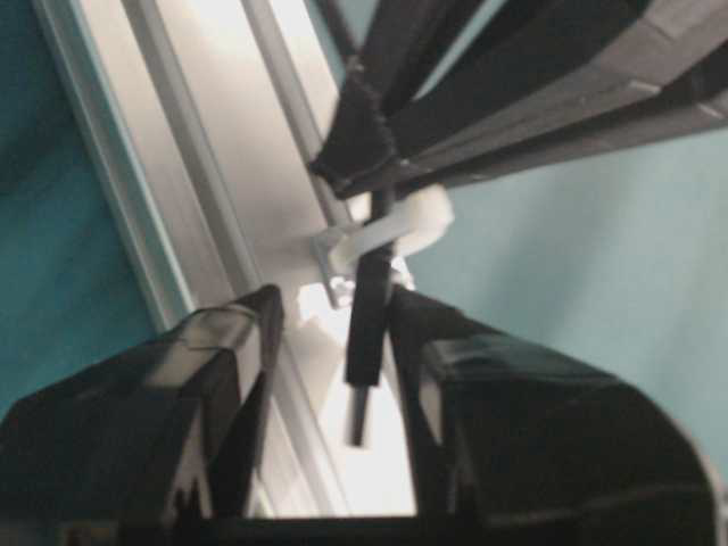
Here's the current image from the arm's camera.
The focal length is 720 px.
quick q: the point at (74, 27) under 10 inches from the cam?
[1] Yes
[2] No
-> 1
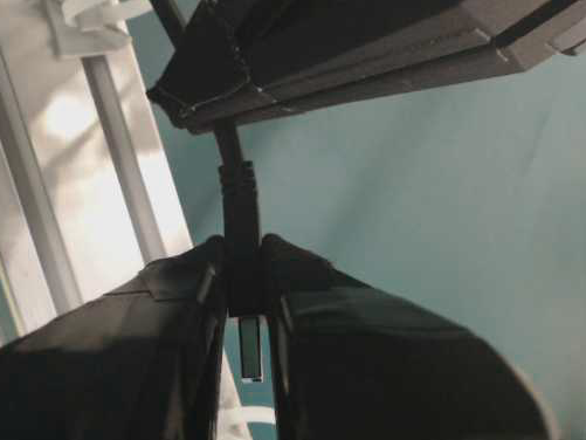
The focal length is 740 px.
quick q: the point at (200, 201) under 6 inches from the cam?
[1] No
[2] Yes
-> 1
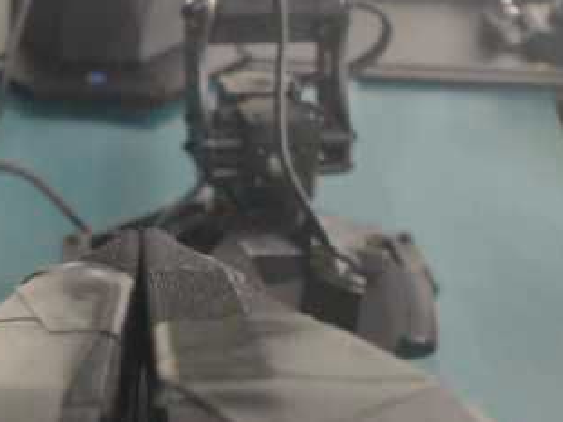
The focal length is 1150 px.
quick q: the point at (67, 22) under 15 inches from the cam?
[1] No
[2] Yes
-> 1
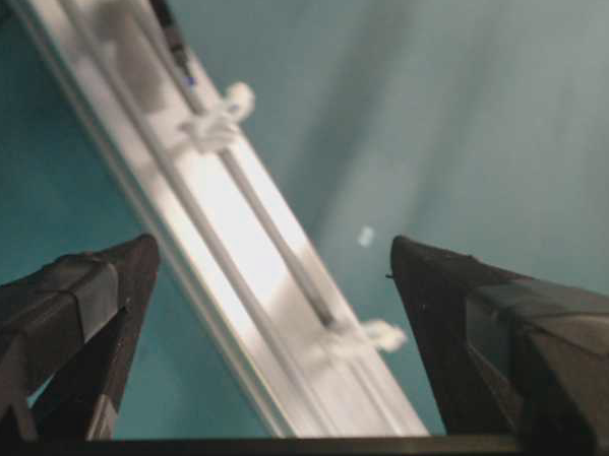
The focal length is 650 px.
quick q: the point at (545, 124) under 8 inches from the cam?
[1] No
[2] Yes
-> 1
